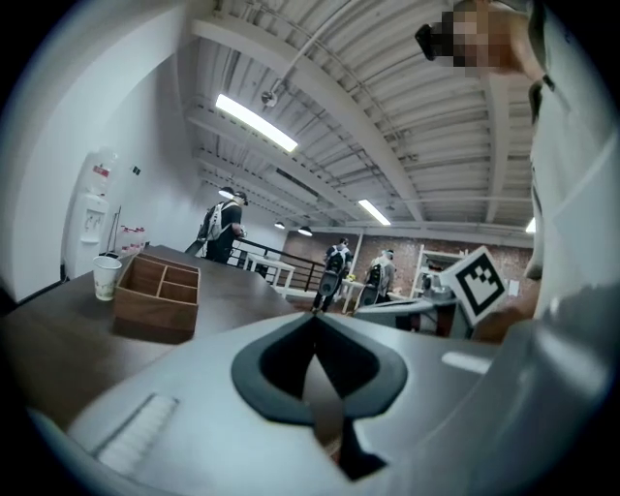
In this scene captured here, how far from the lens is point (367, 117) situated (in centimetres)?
141.3

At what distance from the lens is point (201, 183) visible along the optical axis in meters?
4.433

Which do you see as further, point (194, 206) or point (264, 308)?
point (194, 206)

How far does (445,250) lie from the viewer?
2.714 meters

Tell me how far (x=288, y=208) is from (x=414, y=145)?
4052mm

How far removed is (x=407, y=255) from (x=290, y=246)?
3.908 m

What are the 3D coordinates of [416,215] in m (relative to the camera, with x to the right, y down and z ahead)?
(2.335, -0.659, 2.788)

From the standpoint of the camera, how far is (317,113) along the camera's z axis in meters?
1.593

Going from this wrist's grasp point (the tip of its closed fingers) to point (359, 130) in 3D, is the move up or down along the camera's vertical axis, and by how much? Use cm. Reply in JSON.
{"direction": "up", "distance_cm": 142.1}

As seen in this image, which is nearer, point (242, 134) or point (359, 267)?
point (242, 134)

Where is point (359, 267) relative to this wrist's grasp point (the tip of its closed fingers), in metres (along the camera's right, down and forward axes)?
(1.499, 0.631, 4.167)

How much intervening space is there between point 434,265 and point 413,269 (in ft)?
1.735

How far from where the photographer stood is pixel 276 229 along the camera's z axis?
212.36 inches

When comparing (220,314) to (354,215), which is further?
(354,215)

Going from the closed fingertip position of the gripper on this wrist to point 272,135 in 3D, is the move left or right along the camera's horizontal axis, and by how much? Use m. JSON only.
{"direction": "left", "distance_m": 0.471}

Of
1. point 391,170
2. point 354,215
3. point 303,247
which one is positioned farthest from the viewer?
point 303,247

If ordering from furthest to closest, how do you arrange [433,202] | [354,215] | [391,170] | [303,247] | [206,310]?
[303,247] → [354,215] → [433,202] → [391,170] → [206,310]

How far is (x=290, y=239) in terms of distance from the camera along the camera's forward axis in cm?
560.8

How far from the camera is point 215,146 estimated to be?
290.8cm

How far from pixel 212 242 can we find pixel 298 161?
7.918ft

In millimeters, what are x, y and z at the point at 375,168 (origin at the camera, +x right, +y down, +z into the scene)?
(1174, -1395, 2333)

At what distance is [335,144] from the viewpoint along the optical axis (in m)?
2.100

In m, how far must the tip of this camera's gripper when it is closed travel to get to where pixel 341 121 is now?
1.891

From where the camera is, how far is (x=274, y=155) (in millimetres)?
2563

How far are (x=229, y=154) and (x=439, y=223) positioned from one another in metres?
5.321

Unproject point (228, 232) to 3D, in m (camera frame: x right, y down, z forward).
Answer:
(-0.897, -0.136, 1.478)

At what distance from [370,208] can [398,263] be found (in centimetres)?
177.4
